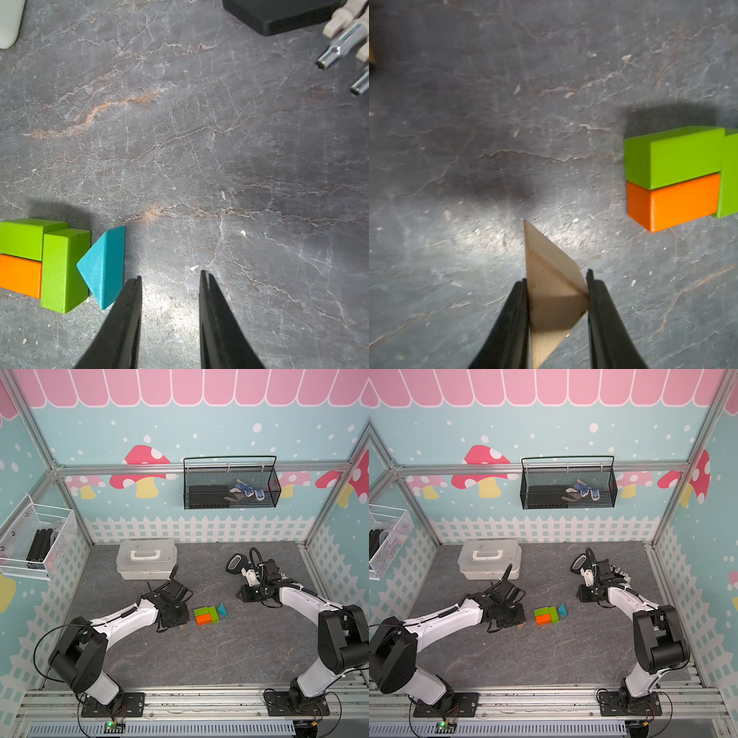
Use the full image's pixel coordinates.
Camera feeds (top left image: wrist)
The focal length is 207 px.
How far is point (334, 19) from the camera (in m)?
0.129
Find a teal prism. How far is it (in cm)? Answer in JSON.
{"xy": [104, 264], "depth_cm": 16.8}
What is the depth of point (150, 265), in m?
0.183
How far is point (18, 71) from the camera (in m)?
0.262
